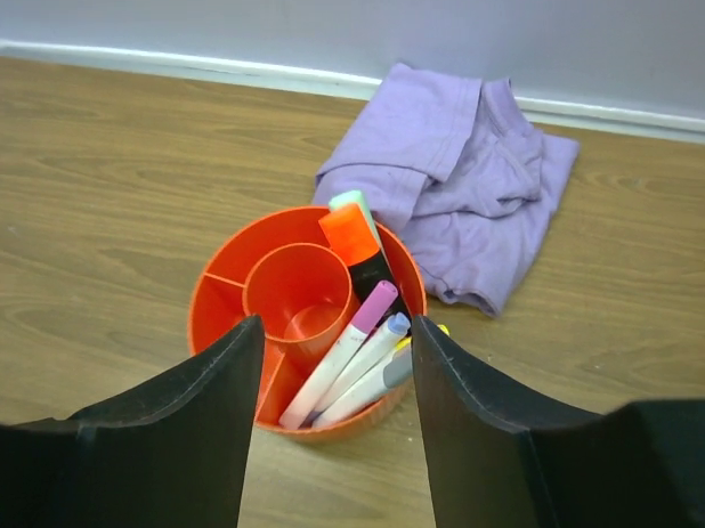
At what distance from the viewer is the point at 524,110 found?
0.48 metres

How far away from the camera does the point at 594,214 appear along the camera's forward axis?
39.6 centimetres

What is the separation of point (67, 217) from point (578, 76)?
1.740ft

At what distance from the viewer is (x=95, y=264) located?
0.42m

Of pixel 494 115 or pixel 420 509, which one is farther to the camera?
pixel 494 115

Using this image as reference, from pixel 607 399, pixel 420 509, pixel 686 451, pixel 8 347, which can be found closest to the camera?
pixel 686 451

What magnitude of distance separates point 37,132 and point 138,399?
559 millimetres

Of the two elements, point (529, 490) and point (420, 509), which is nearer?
point (529, 490)

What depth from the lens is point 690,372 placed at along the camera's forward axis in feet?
1.07

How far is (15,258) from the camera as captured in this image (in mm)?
430

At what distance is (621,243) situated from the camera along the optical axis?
0.38 meters

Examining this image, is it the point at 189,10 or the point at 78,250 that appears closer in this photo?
the point at 78,250

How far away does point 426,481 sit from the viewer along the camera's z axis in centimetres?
31.1

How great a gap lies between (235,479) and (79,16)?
63.6 centimetres

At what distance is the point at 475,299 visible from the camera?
1.146 ft

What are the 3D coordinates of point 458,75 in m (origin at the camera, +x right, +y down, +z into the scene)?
(0.113, -0.202, 0.479)

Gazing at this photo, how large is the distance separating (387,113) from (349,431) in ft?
0.98

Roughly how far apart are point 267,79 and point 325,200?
233 millimetres

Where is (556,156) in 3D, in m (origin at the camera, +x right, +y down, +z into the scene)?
(0.186, -0.098, 0.407)

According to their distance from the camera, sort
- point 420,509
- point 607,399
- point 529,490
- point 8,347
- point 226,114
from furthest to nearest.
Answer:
1. point 226,114
2. point 8,347
3. point 607,399
4. point 420,509
5. point 529,490

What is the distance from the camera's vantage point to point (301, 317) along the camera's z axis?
0.34m

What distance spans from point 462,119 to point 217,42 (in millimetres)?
309

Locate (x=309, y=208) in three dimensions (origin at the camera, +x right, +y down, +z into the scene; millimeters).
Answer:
(-29, -38, 303)
